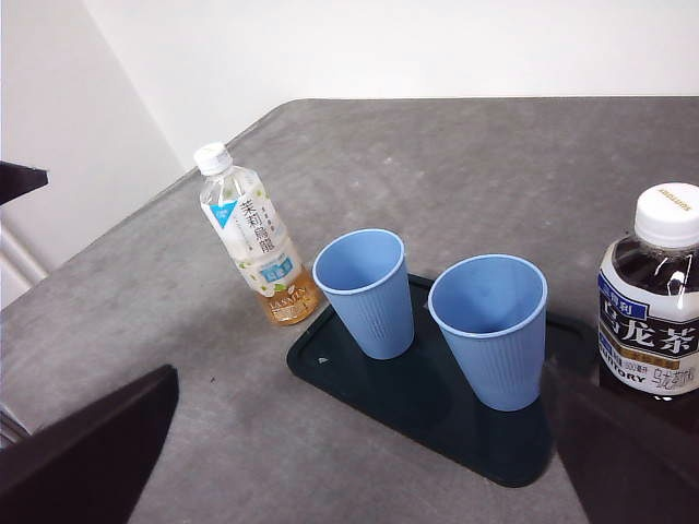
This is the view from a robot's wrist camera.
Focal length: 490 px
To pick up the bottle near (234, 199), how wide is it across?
Maybe 6.0 centimetres.
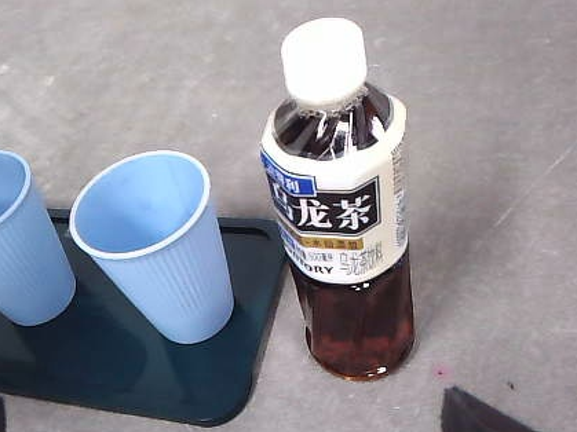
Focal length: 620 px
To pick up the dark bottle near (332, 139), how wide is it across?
Maybe 5.5 centimetres.
